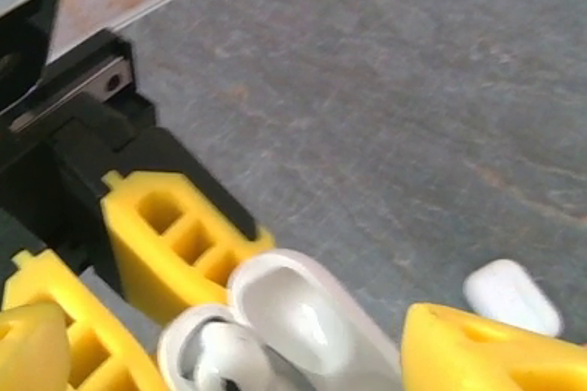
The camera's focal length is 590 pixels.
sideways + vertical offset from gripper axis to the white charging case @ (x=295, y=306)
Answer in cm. right: 1.3; down: 2.0
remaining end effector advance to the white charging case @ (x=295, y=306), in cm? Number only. 2.6
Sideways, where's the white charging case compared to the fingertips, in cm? right: 1.3
